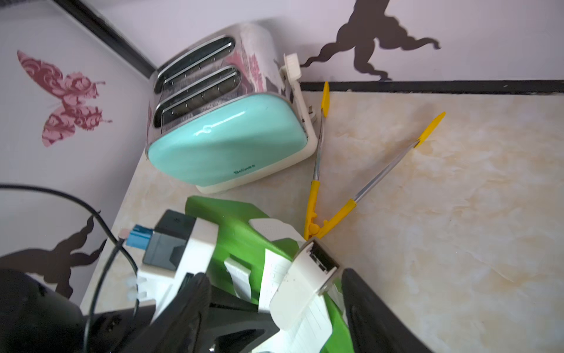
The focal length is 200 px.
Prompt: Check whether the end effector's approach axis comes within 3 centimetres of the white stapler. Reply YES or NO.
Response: NO

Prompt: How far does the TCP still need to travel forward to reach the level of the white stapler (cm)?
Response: 2.6 centimetres

